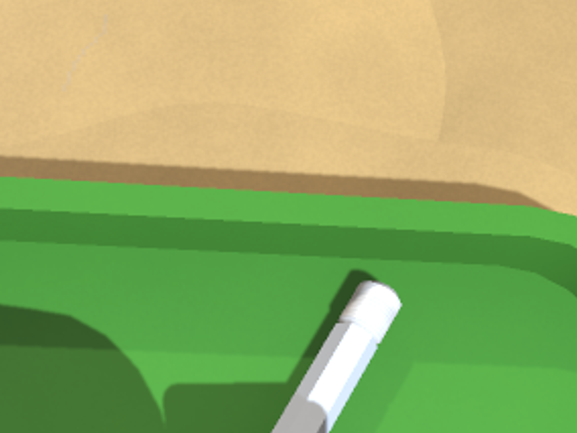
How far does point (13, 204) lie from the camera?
0.168 m

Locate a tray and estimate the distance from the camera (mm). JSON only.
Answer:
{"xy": [110, 421], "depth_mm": 170}

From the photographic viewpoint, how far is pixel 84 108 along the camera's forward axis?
0.195 m

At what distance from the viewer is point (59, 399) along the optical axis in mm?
170

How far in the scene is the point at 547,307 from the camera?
0.194m
